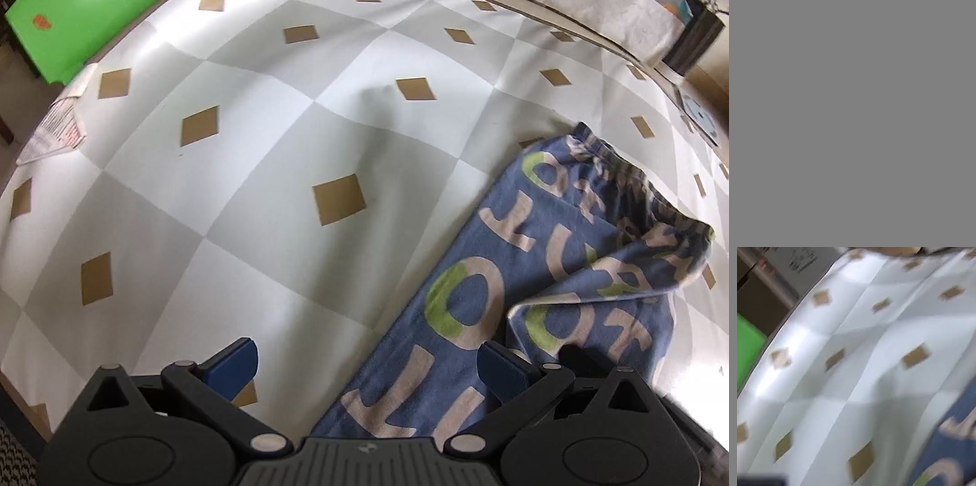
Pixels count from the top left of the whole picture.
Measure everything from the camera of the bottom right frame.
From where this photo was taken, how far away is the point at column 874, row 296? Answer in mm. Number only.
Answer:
740
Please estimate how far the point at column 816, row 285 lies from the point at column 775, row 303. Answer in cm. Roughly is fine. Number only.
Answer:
131
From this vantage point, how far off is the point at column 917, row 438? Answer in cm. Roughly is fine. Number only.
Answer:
31
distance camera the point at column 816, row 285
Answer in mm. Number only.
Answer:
793
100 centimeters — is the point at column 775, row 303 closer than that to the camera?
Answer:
No
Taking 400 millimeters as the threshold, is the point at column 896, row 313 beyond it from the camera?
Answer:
Yes
